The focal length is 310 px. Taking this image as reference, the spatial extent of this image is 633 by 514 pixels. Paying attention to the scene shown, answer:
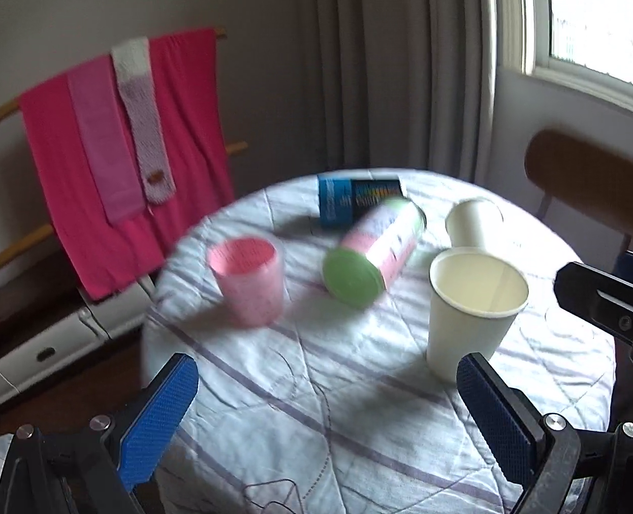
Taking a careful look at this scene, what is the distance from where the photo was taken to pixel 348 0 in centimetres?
87.4

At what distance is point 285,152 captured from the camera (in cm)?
149.6

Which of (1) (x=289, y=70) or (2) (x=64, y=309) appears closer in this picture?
(2) (x=64, y=309)

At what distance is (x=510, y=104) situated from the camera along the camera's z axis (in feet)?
2.36

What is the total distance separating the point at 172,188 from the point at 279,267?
0.87m

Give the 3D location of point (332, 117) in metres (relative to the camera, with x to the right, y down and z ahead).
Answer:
(0.065, -0.595, 1.244)

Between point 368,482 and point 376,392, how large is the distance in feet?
0.24

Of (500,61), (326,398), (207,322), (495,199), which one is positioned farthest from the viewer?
(500,61)

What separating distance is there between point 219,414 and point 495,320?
208 mm

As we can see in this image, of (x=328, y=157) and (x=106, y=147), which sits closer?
(x=106, y=147)

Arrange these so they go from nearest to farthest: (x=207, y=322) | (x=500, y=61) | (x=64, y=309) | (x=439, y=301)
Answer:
(x=439, y=301) < (x=207, y=322) < (x=500, y=61) < (x=64, y=309)

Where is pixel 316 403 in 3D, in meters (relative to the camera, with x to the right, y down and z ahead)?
(-0.001, 0.111, 0.220)

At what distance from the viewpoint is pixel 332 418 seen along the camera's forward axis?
20.8 centimetres

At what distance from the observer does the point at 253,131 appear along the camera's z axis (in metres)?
1.36

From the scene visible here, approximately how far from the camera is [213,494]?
167 millimetres

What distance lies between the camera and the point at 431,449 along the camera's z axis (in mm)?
176

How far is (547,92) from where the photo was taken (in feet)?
2.00

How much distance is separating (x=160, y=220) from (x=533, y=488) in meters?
1.15

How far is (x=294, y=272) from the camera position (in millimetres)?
349

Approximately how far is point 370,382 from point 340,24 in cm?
121.6

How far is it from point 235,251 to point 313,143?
131.5 cm

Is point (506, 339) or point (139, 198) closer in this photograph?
point (506, 339)

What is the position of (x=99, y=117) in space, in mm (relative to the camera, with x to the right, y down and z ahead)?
(-693, -450, 749)
